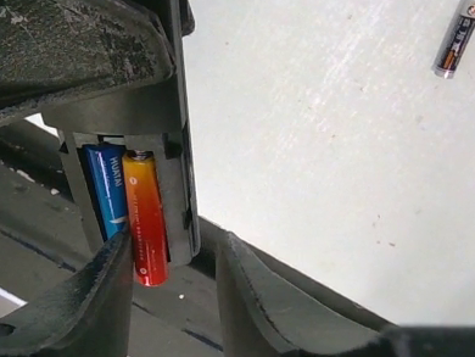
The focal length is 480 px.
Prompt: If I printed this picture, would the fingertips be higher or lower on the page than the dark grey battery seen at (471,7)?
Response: lower

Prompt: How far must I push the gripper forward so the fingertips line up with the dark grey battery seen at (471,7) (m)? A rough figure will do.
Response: 0.14 metres

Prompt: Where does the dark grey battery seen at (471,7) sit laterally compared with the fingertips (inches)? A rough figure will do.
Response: right: 6 inches

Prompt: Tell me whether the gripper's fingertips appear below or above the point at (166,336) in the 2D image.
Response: above

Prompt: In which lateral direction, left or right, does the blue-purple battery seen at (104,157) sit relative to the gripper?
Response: left

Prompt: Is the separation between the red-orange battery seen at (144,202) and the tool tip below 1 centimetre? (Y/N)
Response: N

